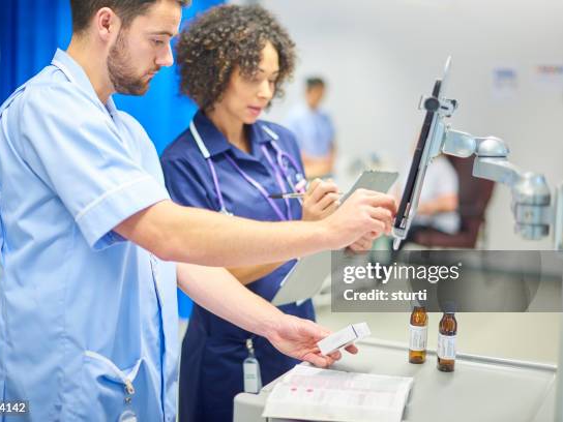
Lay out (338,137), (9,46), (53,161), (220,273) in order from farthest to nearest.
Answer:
(338,137)
(9,46)
(220,273)
(53,161)

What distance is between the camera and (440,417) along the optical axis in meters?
1.26

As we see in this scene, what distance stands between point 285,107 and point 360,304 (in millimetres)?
3632

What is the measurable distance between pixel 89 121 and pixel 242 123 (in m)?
0.87

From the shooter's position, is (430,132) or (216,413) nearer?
(430,132)

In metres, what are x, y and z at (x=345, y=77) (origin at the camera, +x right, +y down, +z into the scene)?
(0.60, -1.26, 6.46)

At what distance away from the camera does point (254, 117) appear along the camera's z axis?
2007mm

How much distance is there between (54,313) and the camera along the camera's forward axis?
4.17 feet

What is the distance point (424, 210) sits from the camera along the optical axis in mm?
5724

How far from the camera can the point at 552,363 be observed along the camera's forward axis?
158 cm

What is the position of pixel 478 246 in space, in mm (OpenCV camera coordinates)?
(1688, 306, 5874)

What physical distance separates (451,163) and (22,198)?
15.8 feet

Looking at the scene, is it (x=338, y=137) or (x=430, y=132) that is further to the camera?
(x=338, y=137)

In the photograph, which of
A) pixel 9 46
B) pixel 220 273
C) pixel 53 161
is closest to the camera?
pixel 53 161

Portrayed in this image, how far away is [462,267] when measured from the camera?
5.64 metres

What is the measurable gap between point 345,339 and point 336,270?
101 centimetres

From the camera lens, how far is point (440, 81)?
1.17m

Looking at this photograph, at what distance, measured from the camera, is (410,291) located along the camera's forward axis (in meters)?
1.88

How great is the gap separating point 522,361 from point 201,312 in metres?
0.85

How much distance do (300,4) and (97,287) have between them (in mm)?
5632

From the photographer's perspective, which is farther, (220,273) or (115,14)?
(220,273)

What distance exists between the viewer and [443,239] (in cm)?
543

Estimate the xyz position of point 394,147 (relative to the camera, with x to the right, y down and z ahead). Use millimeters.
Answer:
(1046, -588, 6328)
